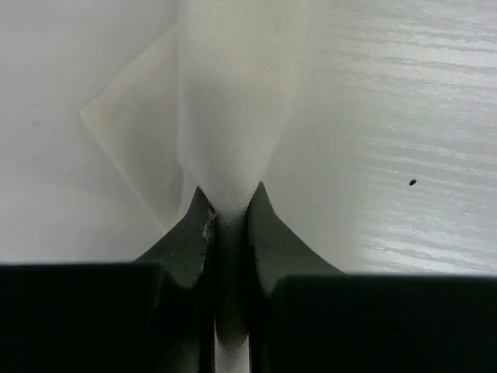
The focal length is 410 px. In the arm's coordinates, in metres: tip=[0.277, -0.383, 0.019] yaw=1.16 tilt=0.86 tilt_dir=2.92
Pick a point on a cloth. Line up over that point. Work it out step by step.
Cloth: pixel (194, 116)
Spot straight below the gripper: (237, 187)
Gap right in the image: about -0.008 m
Gap up in the image: about 0.027 m
Image right, in the arm's axes = (cos(yaw), sin(yaw)) = (cos(1.16), sin(1.16)) = (0.399, 0.917)
Image up, in the arm's axes = (-sin(yaw), cos(yaw)) = (-0.917, 0.399)
Move = gap right * image right + gap up * image up = -0.008 * (0.399, 0.917) + 0.027 * (-0.917, 0.399) = (-0.028, 0.003) m
Target = tip + move = (0.277, -0.383) + (-0.028, 0.003) = (0.249, -0.380) m
Length of the move = sqrt((-0.028)^2 + 0.003^2) = 0.028 m
Lined up before the move (within 0.02 m)? 0.028 >= 0.02, so no
